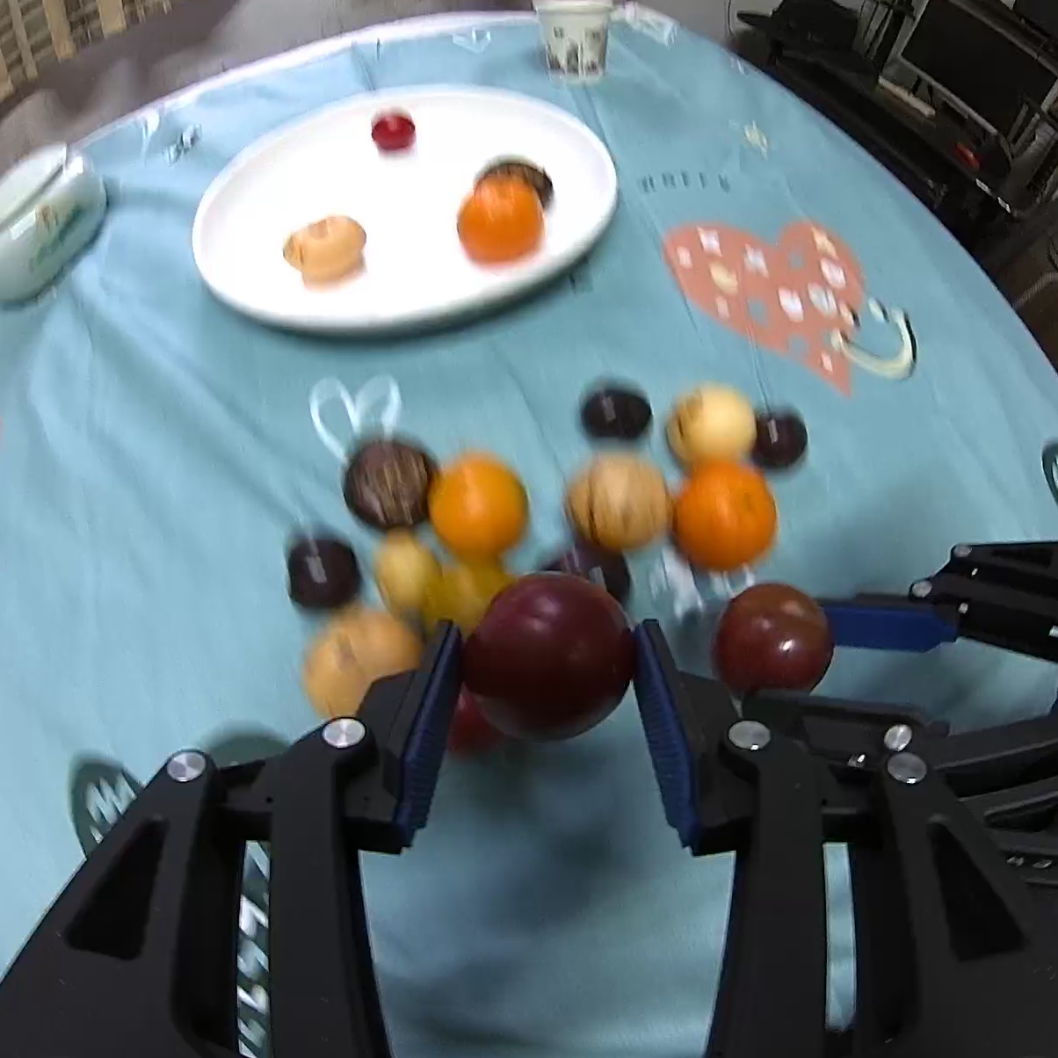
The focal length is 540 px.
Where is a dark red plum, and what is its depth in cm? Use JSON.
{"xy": [548, 654], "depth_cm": 10.4}
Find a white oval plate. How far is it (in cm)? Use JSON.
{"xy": [249, 199], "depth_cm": 27.5}
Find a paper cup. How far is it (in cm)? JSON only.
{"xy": [572, 38], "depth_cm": 34.6}
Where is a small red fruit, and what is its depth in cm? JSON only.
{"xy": [394, 130], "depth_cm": 30.0}
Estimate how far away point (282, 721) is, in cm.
17.7
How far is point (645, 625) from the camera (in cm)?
11.5
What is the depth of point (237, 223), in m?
0.27
